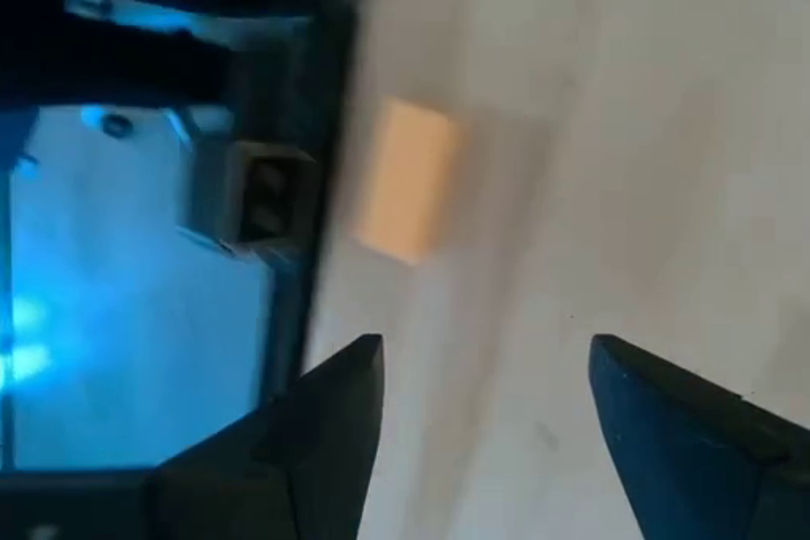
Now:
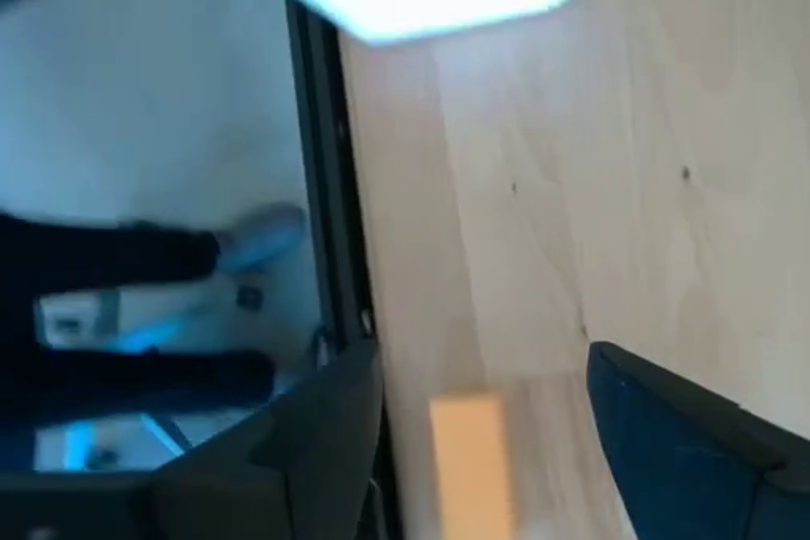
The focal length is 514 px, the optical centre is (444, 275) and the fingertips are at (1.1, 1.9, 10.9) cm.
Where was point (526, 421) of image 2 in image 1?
[474, 156]
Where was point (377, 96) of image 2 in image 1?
out of view
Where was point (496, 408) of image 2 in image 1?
[448, 130]
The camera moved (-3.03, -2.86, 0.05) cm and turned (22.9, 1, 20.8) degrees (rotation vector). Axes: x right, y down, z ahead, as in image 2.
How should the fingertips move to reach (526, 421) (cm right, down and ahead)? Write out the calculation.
Same point in image 1: (474, 156)
Lens distortion: small
Without the rotation = (474, 156) rotated by (-22.9, -1, -20.8) degrees = (458, 359)
Parallax in x = 458 - 526 = -68 px
Pixels from centre = 458 - 444 = 14 px
Depth = (focal length · move right - pixels from centre · move ahead) / parallax = (514 · (-3.03) - 14 · 0.05) / (-68) = (-1557.42 - 0.7) / (-68) = -1558.12 / (-68) = 22.9 cm
Right of the camera = (x - centre x) · depth / focal length = (526 - 444) · 22.9 / 514 = 3.7 cm
Down from the camera = (y - centre y) · depth / focal length = (421 - 275) · 22.9 / 514 = 6.5 cm
Offset = (right, down, depth) - fingertips = (3.7, 6.5, 22.9) - (1.1, 1.9, 10.9) = (2.6, 4.6, 12.0) cm
Between the fingers? no
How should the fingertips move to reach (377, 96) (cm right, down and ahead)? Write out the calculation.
Same point in image 1: out of view, so can't triangulate
Depth ≈ 26.2 cm
Right of the camera = (x - centre x) · depth / focal length = (377 - 444) · 26.2 / 514 = -3.4 cm
Down from the camera = (y - centre y) · depth / focal length = (96 - 275) · 26.2 / 514 = -9.1 cm
Offset = (right, down, depth) - fingertips = (-3.4, -9.1, 26.2) - (1.1, 1.9, 10.9) = (-4.5, -11.0, 15.3) cm
Between the fingers? no
